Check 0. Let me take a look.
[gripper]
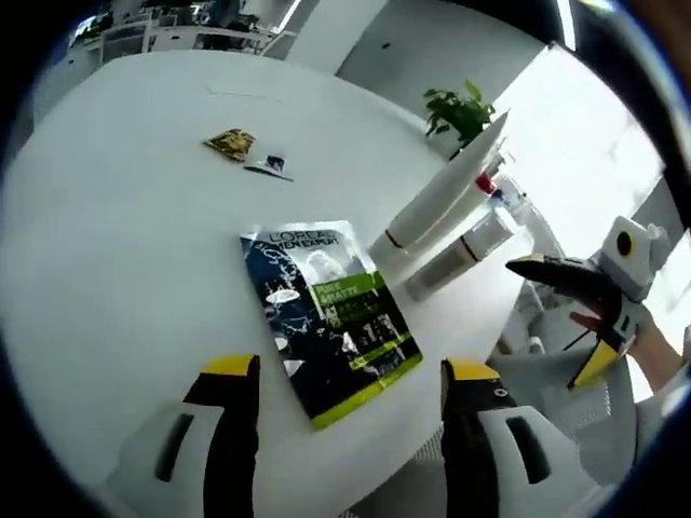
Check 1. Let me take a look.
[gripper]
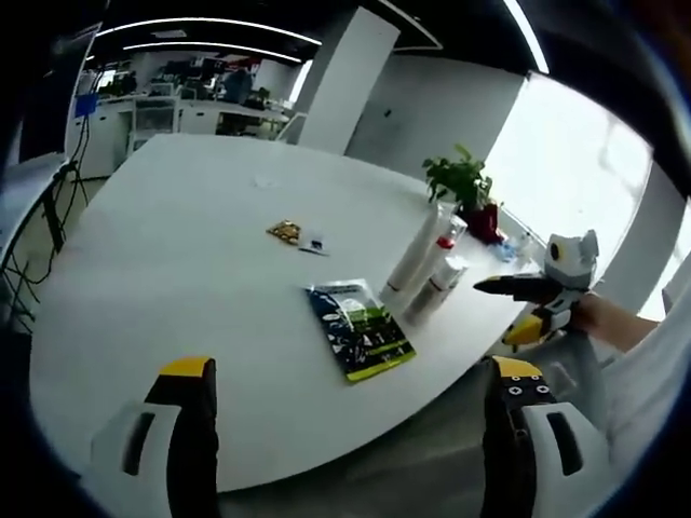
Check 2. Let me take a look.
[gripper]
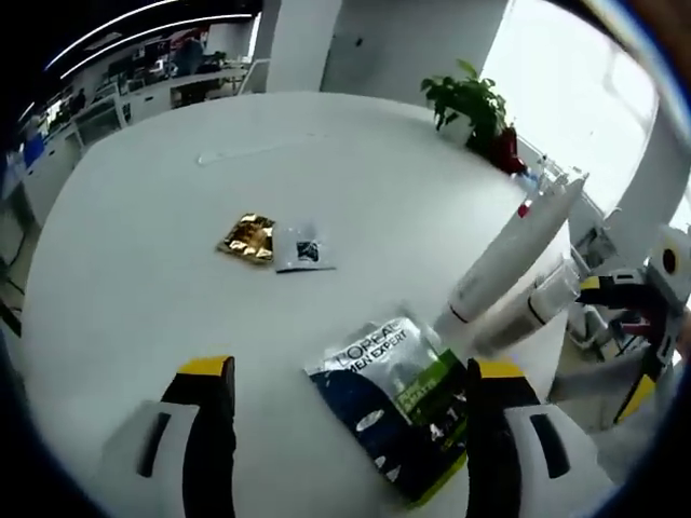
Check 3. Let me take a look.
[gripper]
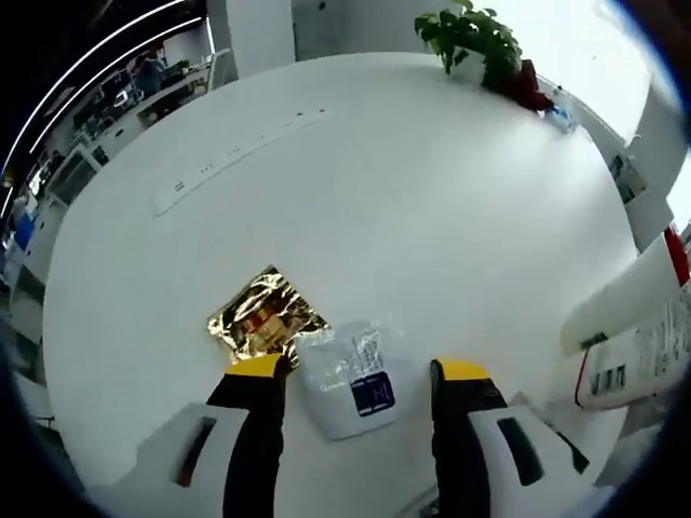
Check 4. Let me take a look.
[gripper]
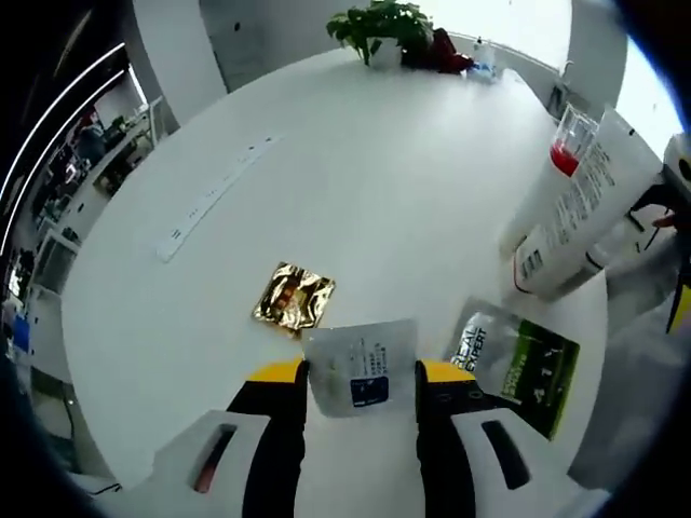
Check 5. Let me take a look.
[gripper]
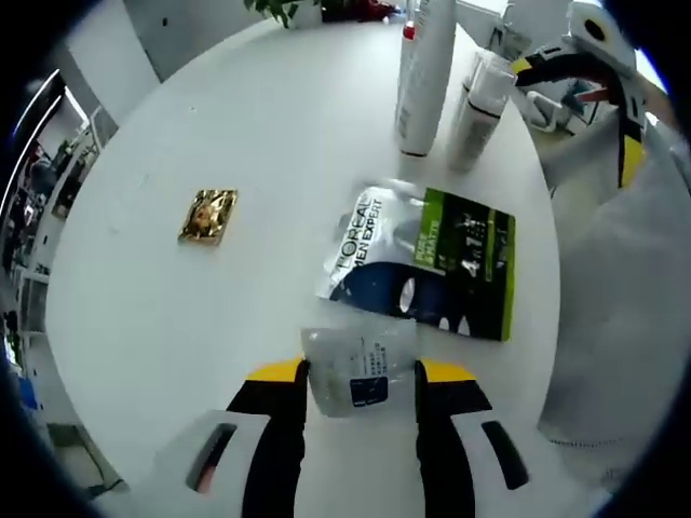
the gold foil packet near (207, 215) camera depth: 19.9 centimeters
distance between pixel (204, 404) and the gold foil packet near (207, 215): 18.3 centimeters
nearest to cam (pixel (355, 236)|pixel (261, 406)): Pixel (261, 406)
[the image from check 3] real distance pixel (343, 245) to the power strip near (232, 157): 19.6 centimeters
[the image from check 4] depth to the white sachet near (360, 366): 11.2 centimeters
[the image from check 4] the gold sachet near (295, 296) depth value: 20.5 centimeters
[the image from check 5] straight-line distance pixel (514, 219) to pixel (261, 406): 24.1 centimeters
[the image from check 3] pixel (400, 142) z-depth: 23.7 centimeters
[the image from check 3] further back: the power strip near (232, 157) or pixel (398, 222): The power strip near (232, 157)
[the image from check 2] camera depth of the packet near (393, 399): 15.2 centimeters
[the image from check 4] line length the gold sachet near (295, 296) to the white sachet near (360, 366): 11.1 centimeters
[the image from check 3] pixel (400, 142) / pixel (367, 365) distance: 23.4 centimeters
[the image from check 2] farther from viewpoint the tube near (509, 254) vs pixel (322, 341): Pixel (322, 341)
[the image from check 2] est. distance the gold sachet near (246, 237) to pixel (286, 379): 15.0 centimeters
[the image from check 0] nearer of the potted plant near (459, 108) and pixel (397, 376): Pixel (397, 376)
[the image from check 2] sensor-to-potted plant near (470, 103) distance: 59.9 centimeters
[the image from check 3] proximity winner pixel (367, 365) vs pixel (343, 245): Pixel (367, 365)
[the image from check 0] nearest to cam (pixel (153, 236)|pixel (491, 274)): Pixel (153, 236)
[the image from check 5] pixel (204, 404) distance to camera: 13.9 centimeters
